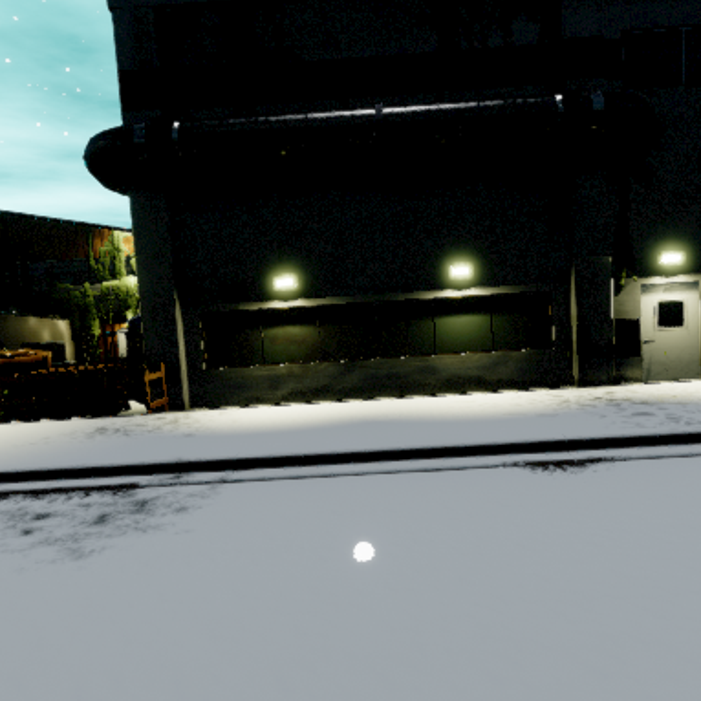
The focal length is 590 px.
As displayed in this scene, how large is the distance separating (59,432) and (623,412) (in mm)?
11249

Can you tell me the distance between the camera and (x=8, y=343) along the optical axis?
93.1 ft

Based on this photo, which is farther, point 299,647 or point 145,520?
point 145,520

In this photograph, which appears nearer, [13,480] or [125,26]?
[13,480]

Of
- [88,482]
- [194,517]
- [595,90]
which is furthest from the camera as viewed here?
[595,90]

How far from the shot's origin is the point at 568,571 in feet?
15.7

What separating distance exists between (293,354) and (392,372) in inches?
103

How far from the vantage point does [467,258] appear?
14.8 m

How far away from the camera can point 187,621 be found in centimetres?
456

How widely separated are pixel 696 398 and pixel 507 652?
9.52m

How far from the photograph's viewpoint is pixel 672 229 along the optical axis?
46.9ft

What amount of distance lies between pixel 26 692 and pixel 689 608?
178 inches

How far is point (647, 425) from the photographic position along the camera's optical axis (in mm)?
9052

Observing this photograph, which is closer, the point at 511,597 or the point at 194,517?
the point at 511,597

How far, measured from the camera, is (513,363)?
14.8 m

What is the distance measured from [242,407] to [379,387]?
3.57 m

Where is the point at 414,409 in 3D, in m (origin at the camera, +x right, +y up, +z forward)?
(1.40, -1.27, 12.36)

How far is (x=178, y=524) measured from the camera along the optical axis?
22.6 feet

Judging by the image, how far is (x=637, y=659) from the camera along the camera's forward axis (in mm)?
3524

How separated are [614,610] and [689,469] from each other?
4178 mm

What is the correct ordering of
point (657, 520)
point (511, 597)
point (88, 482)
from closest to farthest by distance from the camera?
point (511, 597) → point (657, 520) → point (88, 482)

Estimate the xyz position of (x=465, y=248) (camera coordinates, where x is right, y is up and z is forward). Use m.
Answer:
(2.97, 2.57, 14.77)

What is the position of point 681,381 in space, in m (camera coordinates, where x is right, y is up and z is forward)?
(8.42, -0.81, 14.29)
